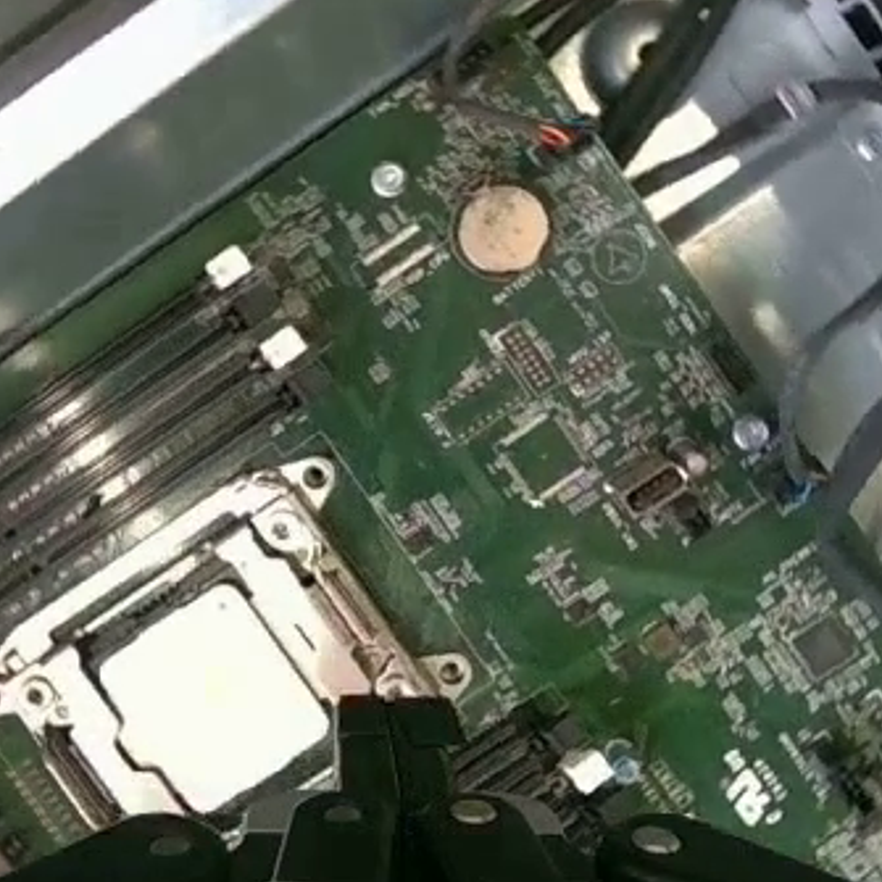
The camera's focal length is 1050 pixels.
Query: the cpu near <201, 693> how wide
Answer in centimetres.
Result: 4.4 cm
